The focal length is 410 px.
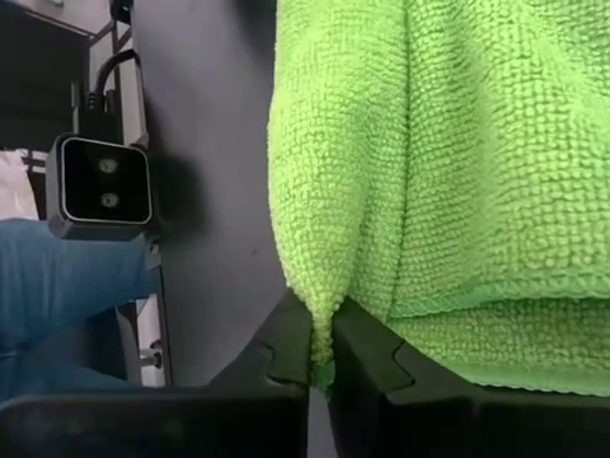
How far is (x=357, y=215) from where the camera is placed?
0.106m

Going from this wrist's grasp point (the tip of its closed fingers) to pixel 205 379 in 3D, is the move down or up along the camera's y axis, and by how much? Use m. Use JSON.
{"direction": "down", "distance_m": 0.051}

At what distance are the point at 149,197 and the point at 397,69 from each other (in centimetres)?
14.9

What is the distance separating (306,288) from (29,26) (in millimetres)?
3068

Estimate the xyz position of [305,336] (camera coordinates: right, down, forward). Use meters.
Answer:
(0.000, 0.020, 0.076)

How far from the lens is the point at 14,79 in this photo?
7.553ft

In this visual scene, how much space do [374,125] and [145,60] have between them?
0.188m

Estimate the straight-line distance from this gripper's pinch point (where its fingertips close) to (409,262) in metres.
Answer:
0.028

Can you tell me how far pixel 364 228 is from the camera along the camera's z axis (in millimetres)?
112

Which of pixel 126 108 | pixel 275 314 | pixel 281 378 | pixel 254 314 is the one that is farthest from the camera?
pixel 126 108

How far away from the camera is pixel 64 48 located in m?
2.476

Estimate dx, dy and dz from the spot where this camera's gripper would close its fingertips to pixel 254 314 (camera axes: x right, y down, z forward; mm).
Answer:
(-24, 16, 59)

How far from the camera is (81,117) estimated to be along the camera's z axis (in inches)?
8.43

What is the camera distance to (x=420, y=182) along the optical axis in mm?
117

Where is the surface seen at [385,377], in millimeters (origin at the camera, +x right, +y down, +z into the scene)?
(12, 22, 63)

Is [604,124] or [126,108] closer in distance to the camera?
[604,124]

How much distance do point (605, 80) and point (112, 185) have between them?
0.197 metres

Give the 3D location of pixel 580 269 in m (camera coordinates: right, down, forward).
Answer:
(0.055, 0.008, 0.085)

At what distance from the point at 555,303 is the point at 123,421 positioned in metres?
0.098

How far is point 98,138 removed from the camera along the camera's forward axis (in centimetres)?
21.7

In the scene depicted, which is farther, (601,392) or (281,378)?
(601,392)

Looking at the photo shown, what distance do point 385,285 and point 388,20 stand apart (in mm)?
74

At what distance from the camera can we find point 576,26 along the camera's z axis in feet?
0.339

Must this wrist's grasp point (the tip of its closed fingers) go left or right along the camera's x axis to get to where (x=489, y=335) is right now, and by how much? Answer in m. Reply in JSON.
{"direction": "right", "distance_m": 0.043}

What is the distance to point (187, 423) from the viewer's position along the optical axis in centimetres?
3.5

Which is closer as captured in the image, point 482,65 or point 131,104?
point 482,65

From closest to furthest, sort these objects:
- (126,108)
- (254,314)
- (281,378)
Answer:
1. (281,378)
2. (254,314)
3. (126,108)
